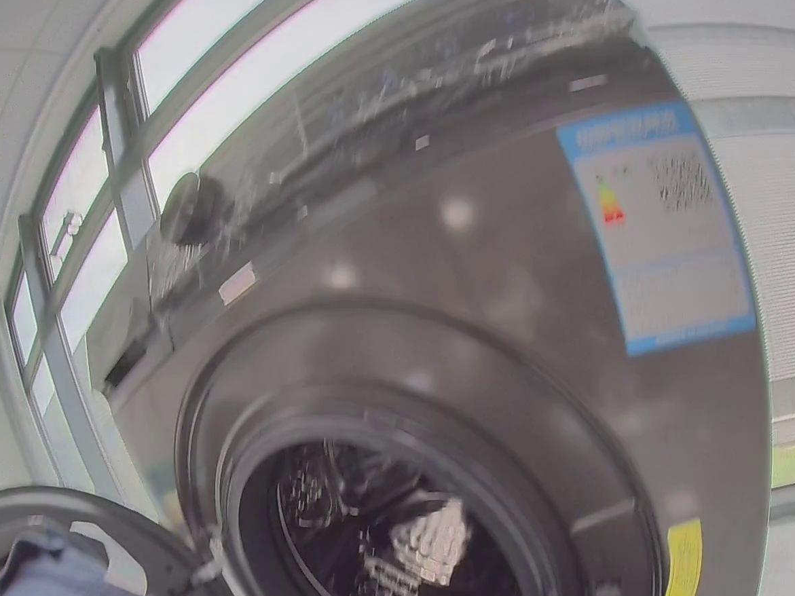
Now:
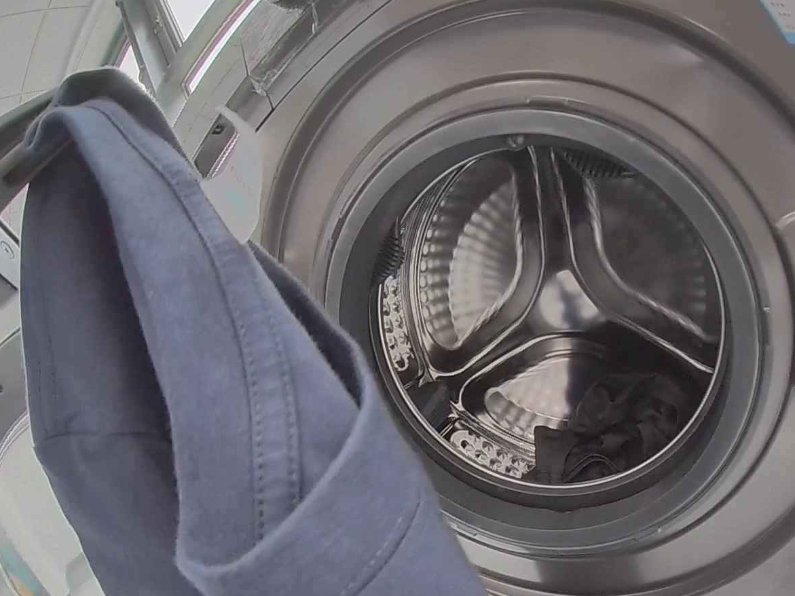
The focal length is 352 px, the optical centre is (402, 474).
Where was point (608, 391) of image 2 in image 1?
[474, 565]
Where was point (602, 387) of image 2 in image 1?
[470, 560]
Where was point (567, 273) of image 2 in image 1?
hidden
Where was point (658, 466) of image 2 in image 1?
out of view
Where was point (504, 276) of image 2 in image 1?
hidden
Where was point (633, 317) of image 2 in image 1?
hidden
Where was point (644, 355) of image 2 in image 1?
hidden
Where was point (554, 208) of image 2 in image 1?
hidden
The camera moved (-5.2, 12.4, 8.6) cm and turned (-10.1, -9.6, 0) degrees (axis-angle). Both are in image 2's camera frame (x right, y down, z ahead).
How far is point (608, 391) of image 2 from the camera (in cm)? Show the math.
Match in image 1: (474, 565)
Lens distortion: too large to triangulate
Depth by eye ≈ 33.9 cm
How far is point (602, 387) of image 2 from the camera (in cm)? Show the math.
Match in image 1: (470, 560)
Lens distortion: too large to triangulate
Depth by eye ≈ 34.5 cm
